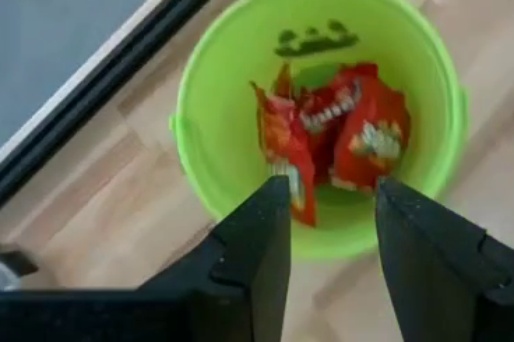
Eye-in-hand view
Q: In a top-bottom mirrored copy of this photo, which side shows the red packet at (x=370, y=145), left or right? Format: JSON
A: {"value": "right"}
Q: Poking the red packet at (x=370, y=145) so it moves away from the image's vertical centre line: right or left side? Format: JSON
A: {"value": "left"}
